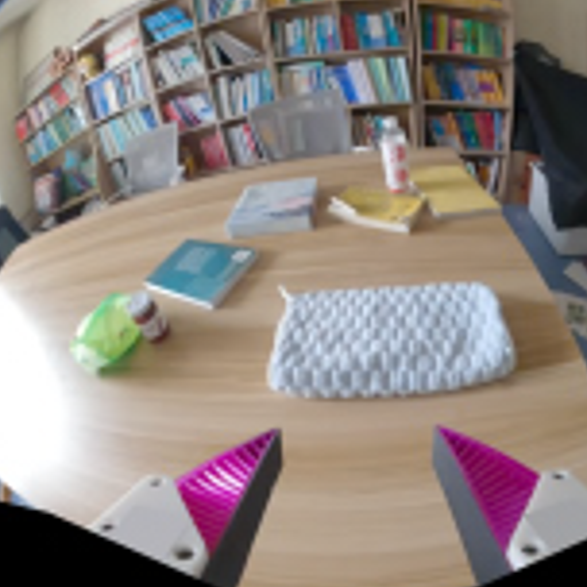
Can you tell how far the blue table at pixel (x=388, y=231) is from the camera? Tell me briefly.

This photo doesn't show any blue table.

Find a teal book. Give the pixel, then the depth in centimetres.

(x=198, y=272), 73.7cm

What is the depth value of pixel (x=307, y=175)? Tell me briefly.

The estimated depth of pixel (x=307, y=175) from the camera is 104.6cm.

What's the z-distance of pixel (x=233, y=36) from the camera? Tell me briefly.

By my estimate, pixel (x=233, y=36) is 159.3cm from the camera.

